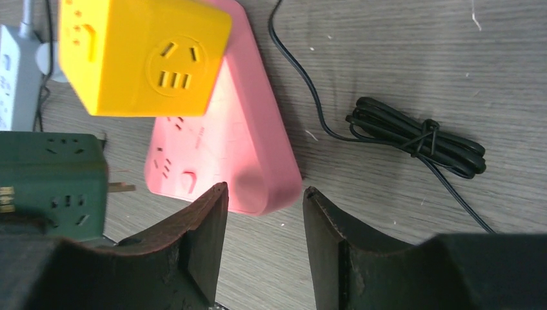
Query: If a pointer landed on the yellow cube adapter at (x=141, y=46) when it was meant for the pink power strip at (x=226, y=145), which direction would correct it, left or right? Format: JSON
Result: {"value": "right"}
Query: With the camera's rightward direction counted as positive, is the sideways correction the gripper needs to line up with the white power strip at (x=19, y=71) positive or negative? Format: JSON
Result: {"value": "negative"}
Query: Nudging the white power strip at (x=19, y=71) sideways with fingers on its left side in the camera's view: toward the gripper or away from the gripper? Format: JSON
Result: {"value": "toward the gripper"}
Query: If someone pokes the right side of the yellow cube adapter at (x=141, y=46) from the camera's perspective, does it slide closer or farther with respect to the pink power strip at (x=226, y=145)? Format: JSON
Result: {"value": "farther"}
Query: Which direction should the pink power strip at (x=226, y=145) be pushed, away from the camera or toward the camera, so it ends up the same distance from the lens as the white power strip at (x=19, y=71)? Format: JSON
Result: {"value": "away from the camera"}
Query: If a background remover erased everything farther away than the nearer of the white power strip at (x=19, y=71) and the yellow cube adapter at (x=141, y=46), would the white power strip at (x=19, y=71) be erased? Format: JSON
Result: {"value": "yes"}
